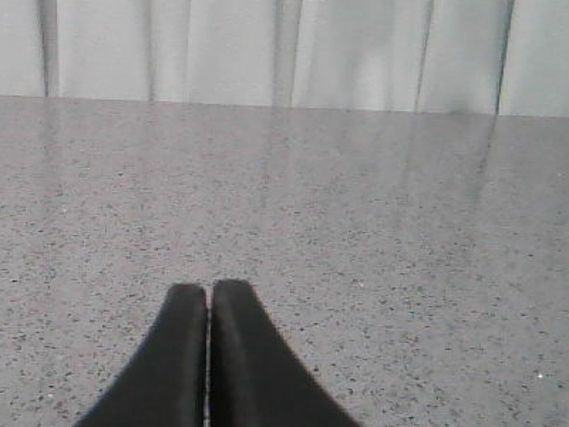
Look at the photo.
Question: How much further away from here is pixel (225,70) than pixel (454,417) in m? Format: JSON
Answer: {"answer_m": 0.440}

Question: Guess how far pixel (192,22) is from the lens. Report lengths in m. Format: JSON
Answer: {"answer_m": 0.730}

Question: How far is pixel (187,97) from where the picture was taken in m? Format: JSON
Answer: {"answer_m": 0.768}

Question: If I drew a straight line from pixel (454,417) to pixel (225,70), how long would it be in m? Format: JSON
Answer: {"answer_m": 0.521}

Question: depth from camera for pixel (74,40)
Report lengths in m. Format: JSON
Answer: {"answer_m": 0.724}

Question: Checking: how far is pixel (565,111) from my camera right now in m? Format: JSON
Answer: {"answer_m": 0.827}

